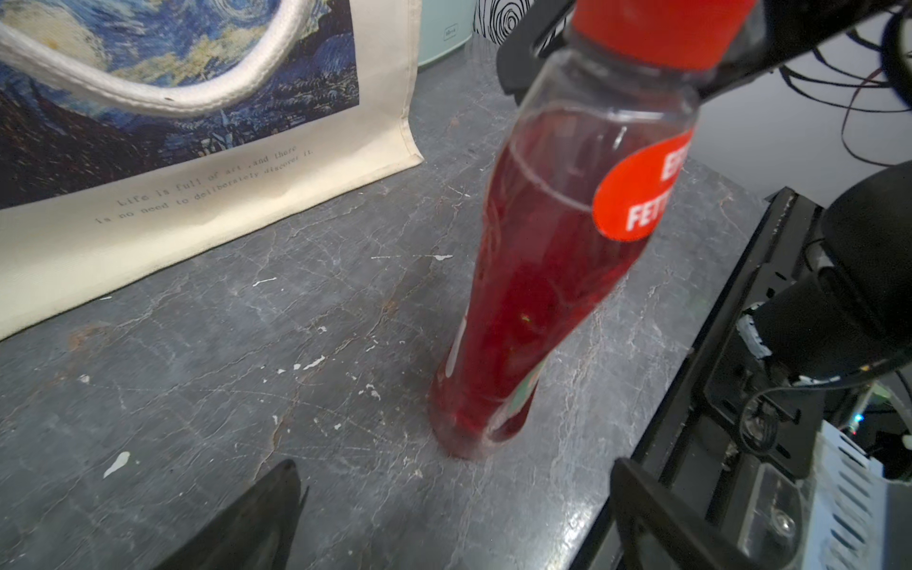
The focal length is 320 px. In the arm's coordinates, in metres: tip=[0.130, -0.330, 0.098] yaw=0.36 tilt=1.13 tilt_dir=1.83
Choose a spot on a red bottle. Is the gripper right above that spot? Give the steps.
Red bottle: pixel (593, 153)
Going straight down, the gripper lands at: (416, 503)
Offset right in the image ≈ 0.013 m
Offset up in the image ≈ 0.040 m
Image right, in the arm's axes = (cos(yaw), sin(yaw)) = (cos(0.36), sin(0.36)) = (0.936, 0.352)
Image up, in the arm's axes = (-sin(yaw), cos(yaw)) = (-0.352, 0.936)
Move = offset right × image right + offset up × image up = 0.013 × (0.936, 0.352) + 0.040 × (-0.352, 0.936) = (-0.002, 0.042) m
New position = tip + move = (0.130, -0.330) + (-0.002, 0.042) = (0.128, -0.288) m
Distance to move = √((-0.002)² + 0.042²) = 0.042 m
Lined up (within 0.02 m)? 0.042 ≥ 0.02, so no
